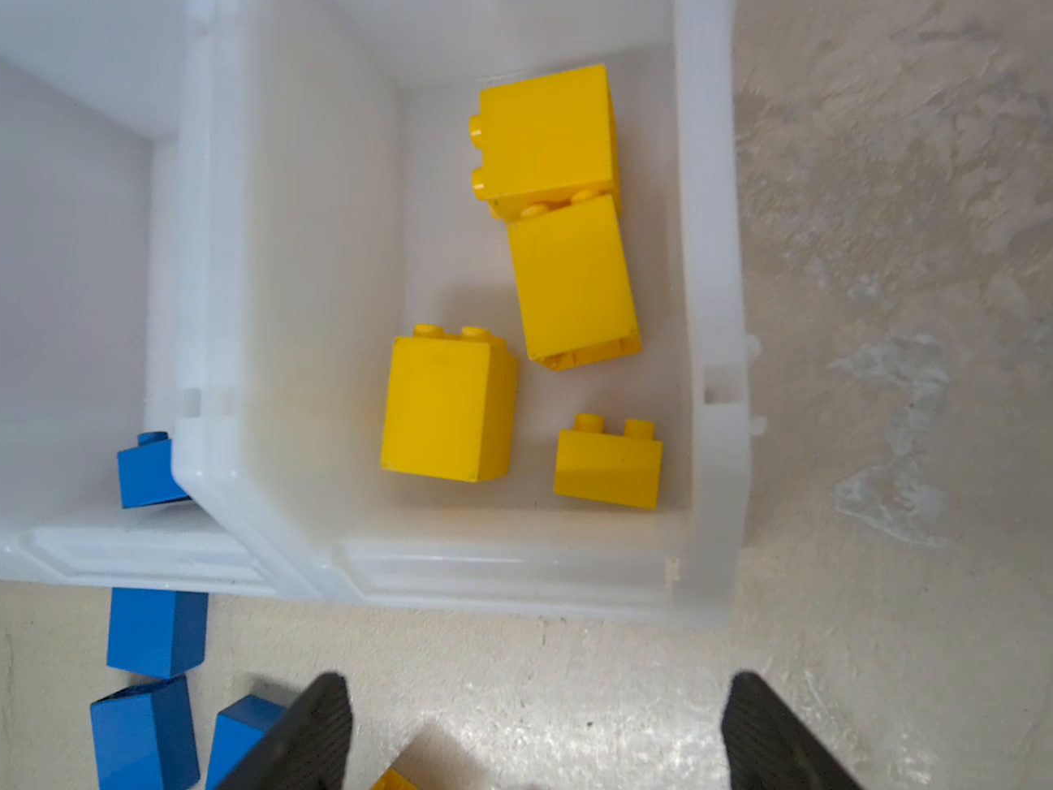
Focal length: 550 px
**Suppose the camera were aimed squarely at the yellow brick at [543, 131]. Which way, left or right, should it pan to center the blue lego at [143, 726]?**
Left.

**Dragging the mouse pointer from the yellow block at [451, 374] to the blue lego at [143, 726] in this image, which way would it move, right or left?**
Left.

